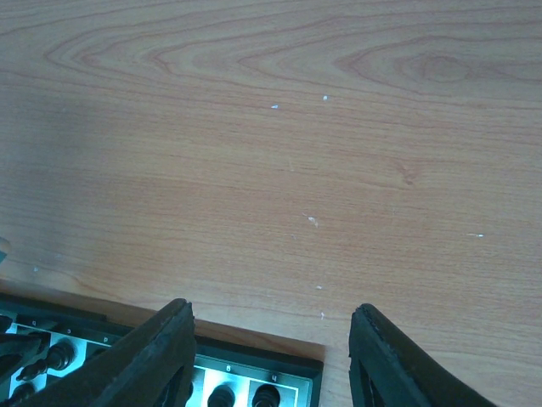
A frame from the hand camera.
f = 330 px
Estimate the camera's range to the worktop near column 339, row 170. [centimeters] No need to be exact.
~23 centimeters
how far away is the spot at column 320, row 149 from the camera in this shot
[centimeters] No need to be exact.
~23 centimeters
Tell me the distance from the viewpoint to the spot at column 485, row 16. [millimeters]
~209 millimeters
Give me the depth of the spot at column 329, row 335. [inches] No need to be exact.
~9 inches
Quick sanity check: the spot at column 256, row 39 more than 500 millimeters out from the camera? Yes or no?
no
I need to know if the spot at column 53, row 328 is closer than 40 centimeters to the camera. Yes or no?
yes
